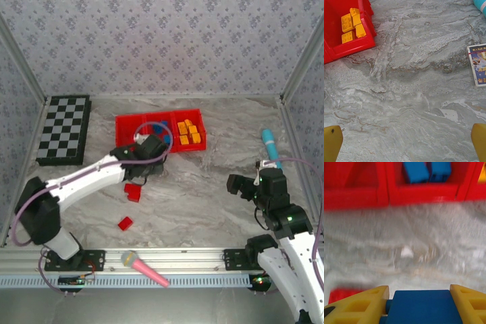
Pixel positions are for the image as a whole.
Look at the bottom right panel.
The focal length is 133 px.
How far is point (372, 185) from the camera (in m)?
0.22
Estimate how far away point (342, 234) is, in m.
0.21
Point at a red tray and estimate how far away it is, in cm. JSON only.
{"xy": [347, 197], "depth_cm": 17.9}
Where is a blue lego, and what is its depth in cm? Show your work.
Position in the image: (422, 306)
Opposite edges: (390, 306), (456, 306)
Size in the image = 456 - 390 = 66 px
True size ≈ 3.7 cm
Distance from the camera = focal length × true size / size in the image = 133 × 3.7 / 66 = 7.5 cm
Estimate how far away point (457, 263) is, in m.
0.24
